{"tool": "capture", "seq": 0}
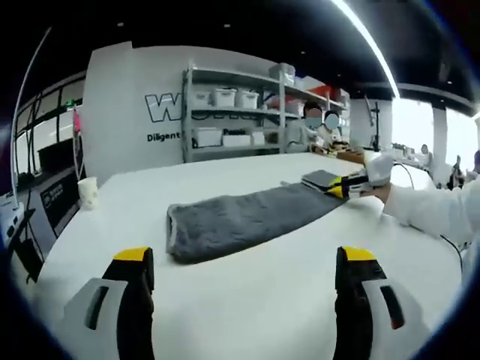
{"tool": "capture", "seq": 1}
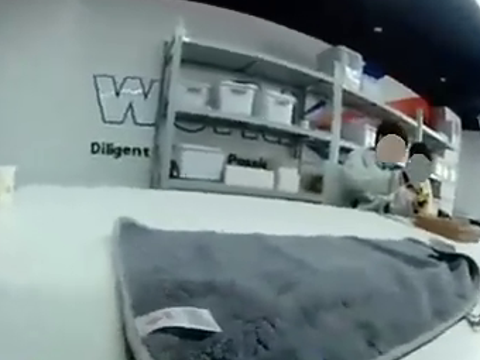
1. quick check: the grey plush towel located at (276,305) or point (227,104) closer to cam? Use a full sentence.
The nearer to the camera, of the grey plush towel located at (276,305) and point (227,104), is the grey plush towel located at (276,305).
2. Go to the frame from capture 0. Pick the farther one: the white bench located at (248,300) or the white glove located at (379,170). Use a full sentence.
When the white bench located at (248,300) and the white glove located at (379,170) are compared by camera distance, the farther is the white glove.
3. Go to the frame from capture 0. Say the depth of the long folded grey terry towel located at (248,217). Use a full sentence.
Seen from the camera, the long folded grey terry towel located at (248,217) lies at a depth of 300 millimetres.
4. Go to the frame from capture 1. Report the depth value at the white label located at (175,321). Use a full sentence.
The distance between the lens and the white label located at (175,321) is 166 millimetres.
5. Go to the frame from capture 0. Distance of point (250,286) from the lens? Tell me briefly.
Point (250,286) lies at roughly 159 millimetres from the camera.
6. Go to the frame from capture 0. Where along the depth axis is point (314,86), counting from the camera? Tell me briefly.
The photo places point (314,86) at a depth of 3675 millimetres.
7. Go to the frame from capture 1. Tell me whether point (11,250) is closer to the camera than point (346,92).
yes
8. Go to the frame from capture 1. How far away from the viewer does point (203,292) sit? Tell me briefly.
The depth at point (203,292) is 222 millimetres.
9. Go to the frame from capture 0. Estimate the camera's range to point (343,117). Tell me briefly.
The photo places point (343,117) at a depth of 3922 millimetres.
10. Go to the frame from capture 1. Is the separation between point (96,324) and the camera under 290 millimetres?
yes
